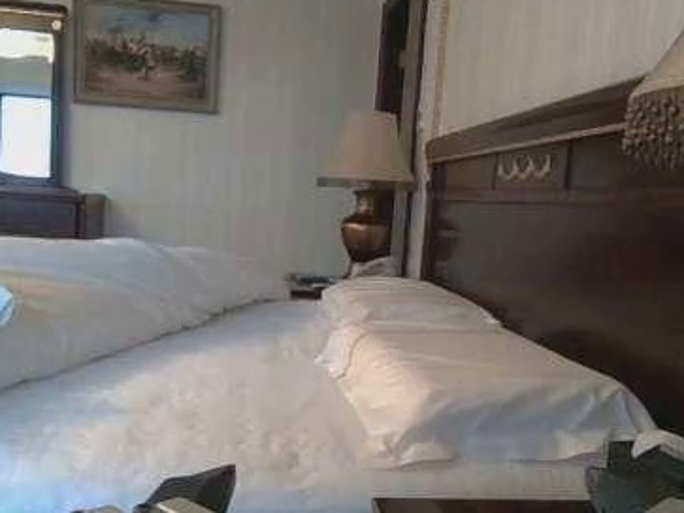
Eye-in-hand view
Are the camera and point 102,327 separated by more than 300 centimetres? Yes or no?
no
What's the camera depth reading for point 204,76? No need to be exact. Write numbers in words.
four hundred forty-two centimetres
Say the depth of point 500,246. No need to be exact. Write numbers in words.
two hundred two centimetres
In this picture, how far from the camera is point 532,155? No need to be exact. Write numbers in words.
one hundred eighty-two centimetres
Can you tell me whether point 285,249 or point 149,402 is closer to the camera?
point 149,402
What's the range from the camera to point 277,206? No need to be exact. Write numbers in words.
four hundred fifty-three centimetres
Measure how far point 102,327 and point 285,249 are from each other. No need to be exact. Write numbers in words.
two hundred ninety-eight centimetres
